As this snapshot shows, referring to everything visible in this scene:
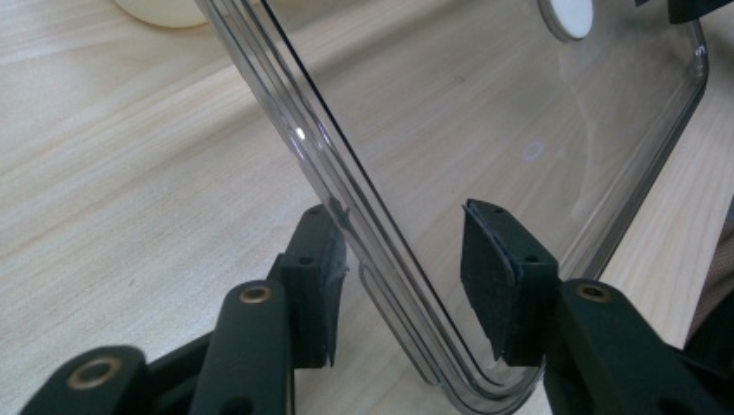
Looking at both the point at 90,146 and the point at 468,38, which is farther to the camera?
the point at 468,38

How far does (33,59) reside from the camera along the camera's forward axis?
0.478 feet

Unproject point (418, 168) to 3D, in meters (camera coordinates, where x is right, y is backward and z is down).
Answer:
(0.023, -0.164, -0.017)

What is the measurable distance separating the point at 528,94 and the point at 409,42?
0.236 ft

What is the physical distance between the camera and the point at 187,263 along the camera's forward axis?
12.4 cm

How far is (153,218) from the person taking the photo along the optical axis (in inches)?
5.03

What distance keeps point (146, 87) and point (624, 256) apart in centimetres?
21.9

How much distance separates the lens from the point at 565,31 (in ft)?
0.787

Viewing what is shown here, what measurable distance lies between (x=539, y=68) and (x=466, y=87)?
0.191ft

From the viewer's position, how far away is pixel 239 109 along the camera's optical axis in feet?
0.515

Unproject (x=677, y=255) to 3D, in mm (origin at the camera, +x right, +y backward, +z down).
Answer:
(149, -177, 23)

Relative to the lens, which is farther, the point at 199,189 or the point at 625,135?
the point at 625,135

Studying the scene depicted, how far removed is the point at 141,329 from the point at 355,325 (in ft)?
0.215

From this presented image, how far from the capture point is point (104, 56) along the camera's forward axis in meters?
0.154

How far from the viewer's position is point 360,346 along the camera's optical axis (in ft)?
0.405

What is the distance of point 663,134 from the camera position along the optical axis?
0.719 feet

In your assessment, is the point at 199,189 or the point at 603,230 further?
the point at 603,230

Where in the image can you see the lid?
(407, 286)
